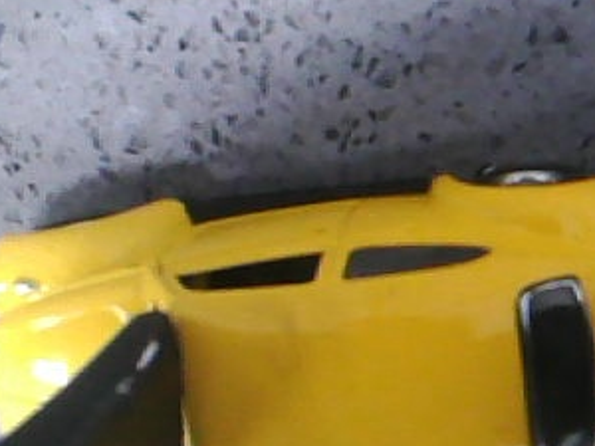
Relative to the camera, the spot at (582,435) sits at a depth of 12.2 cm.
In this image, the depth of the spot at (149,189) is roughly 16.3 cm.
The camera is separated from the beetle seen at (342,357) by 12.2 cm.
